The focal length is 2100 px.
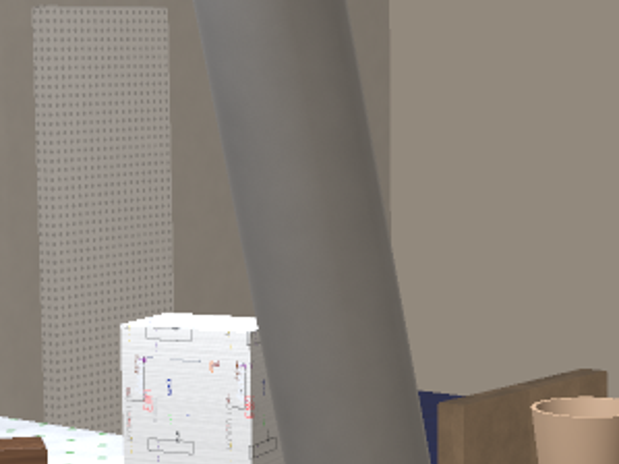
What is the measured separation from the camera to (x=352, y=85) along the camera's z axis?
3.031ft

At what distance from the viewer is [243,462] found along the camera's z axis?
138.4 cm

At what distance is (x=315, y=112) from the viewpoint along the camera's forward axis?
0.91 metres

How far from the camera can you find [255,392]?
4.541 ft

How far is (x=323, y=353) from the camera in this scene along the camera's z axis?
92.6 cm
